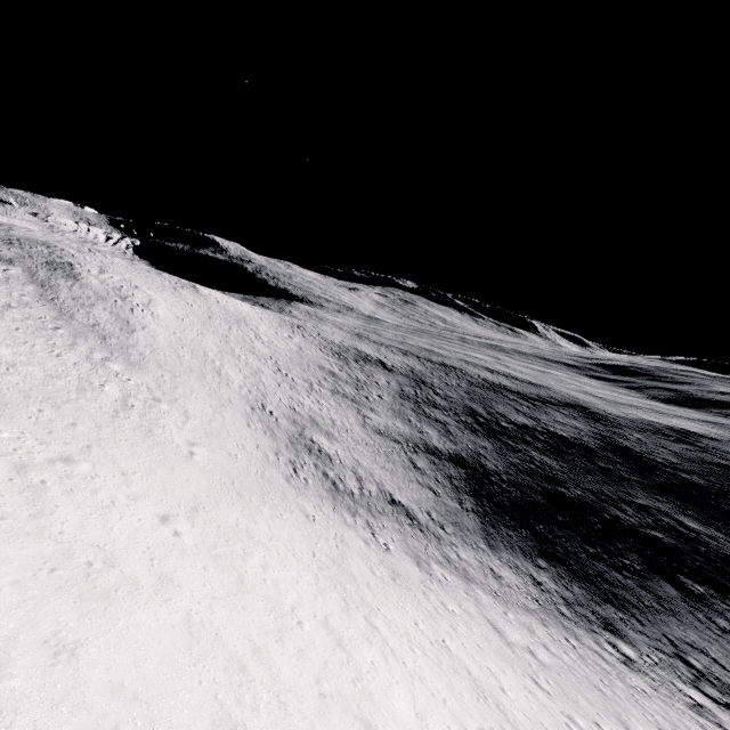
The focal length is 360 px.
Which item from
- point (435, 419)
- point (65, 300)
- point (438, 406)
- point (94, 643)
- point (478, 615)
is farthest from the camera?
point (438, 406)

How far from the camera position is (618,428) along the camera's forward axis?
6625 cm

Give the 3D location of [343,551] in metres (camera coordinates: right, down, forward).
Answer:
(-1.34, 11.85, 23.19)

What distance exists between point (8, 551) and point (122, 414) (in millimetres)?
13673

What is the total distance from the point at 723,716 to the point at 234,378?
138ft

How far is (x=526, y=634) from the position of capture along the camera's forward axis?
22.8 meters

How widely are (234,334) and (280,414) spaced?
56.3 ft

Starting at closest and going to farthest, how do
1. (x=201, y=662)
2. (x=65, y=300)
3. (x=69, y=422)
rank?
(x=201, y=662) < (x=69, y=422) < (x=65, y=300)

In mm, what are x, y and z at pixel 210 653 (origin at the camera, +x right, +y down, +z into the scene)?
(-4330, 8069, 10227)

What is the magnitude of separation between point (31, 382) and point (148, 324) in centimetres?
1668

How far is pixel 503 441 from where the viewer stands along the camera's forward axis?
52219 millimetres

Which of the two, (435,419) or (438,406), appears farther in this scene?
(438,406)

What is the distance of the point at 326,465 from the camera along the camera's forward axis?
32.6 metres

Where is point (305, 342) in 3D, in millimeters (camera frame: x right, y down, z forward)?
(-10613, -3942, 64688)

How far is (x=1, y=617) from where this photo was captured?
8.04 metres

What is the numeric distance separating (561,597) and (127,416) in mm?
34002

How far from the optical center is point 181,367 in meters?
32.8

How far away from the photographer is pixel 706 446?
63.1 metres

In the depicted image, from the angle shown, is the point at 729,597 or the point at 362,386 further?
the point at 362,386

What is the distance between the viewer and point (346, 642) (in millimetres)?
14430

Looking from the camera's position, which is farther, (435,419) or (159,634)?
(435,419)

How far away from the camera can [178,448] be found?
22.8 meters

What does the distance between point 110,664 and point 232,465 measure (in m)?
17.0
